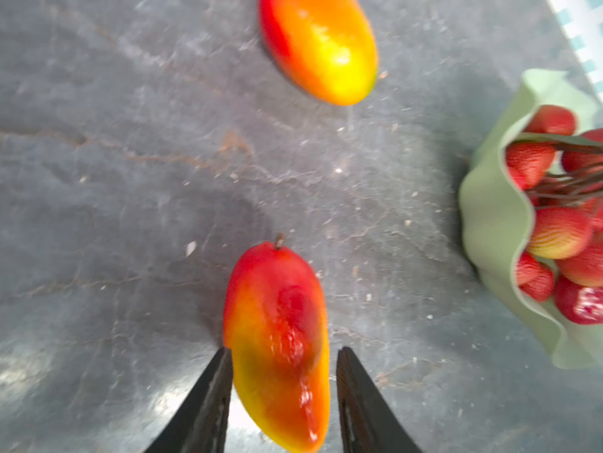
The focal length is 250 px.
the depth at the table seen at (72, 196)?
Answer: ~4.0 inches
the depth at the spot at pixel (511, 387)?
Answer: ~11.3 inches
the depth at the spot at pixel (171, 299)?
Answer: ~4.7 inches
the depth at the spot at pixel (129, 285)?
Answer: ~4.4 inches
